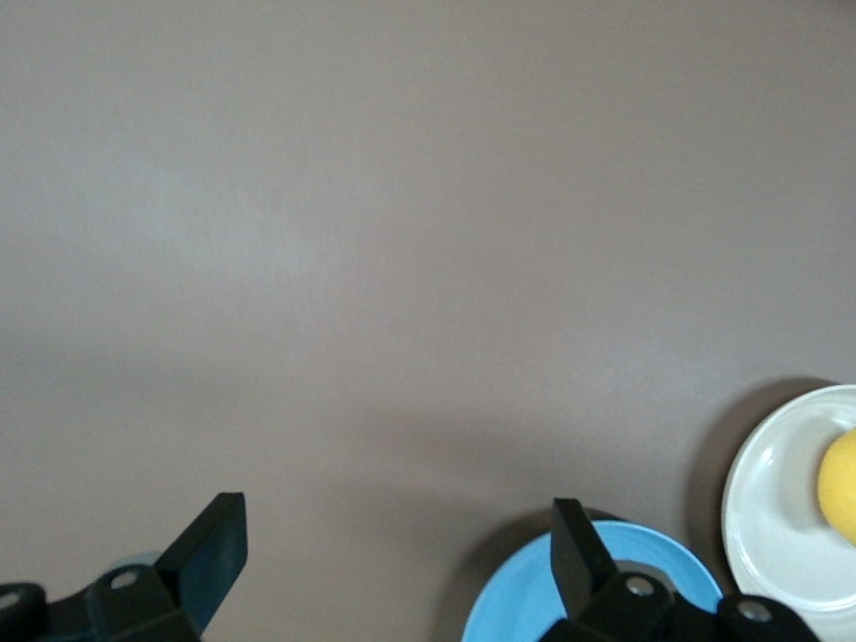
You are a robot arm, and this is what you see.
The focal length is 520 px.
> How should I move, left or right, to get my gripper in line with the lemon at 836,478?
right
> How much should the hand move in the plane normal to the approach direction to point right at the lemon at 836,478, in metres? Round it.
0.30 to the right, 0.06 down
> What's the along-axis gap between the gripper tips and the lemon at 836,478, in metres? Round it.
0.20
